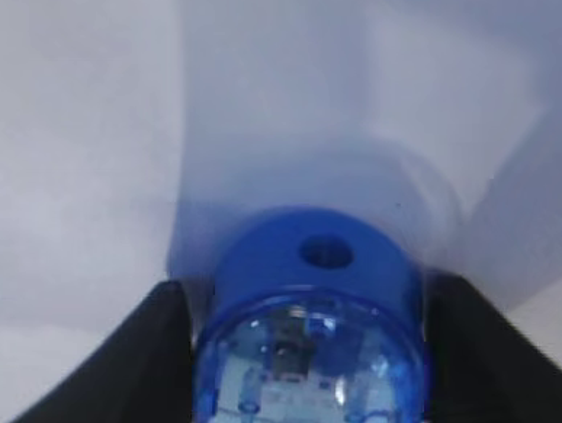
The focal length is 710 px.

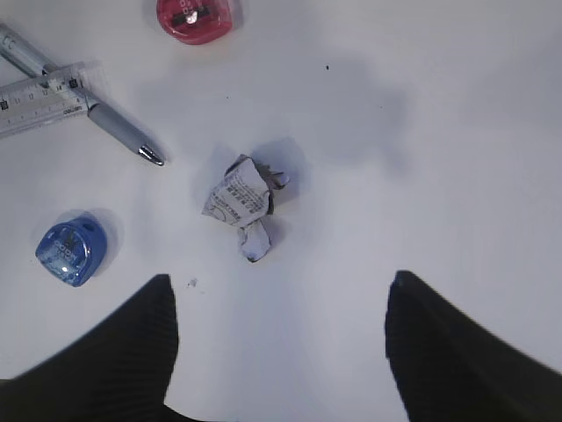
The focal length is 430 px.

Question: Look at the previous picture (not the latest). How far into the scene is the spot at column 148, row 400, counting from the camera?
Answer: 9.5 centimeters

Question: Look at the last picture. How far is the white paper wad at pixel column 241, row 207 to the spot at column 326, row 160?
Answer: 6.0 centimeters

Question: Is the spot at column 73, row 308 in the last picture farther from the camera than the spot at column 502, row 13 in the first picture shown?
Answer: yes

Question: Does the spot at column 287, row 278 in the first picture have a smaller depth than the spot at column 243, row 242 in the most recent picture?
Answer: yes

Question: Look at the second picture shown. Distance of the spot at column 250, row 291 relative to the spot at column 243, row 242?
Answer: 3.4 centimeters

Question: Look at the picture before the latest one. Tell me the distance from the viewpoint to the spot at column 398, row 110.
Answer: 9.9 centimeters

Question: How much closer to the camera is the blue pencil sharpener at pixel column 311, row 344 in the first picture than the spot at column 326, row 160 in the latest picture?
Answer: 16.3 centimeters

